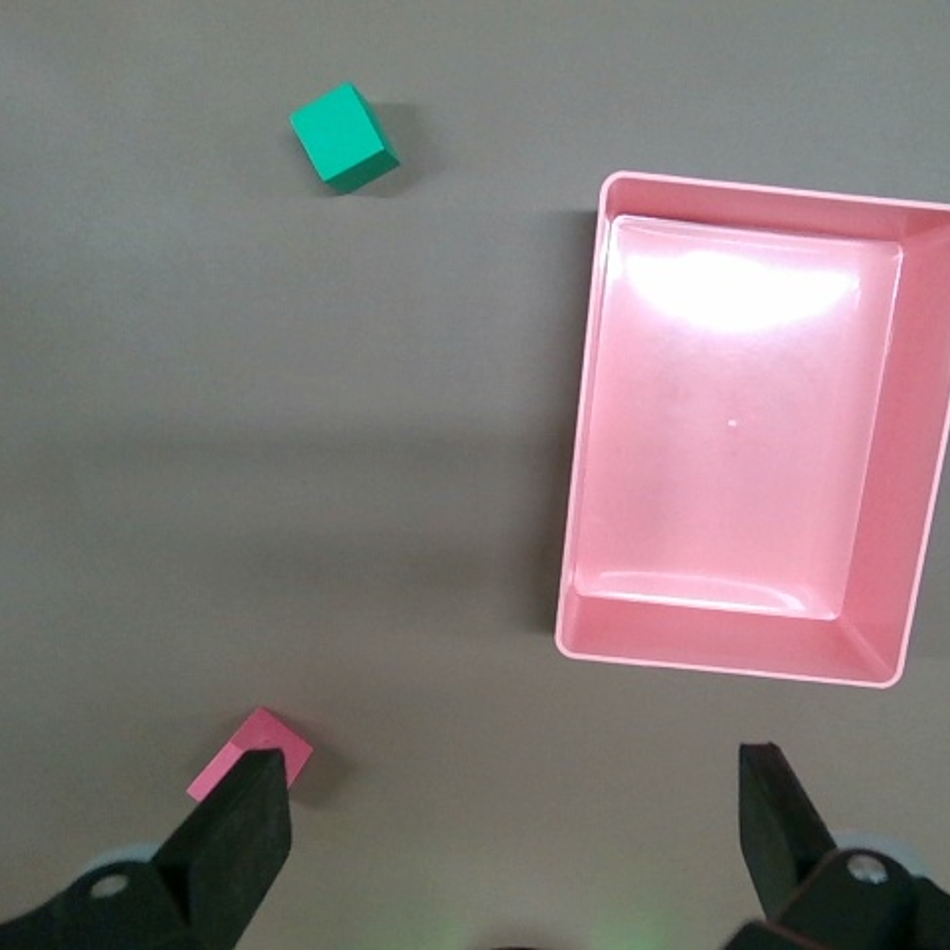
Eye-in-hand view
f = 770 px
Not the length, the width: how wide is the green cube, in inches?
Roughly 2.1 inches.
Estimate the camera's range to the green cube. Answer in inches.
Its depth is about 20.5 inches.
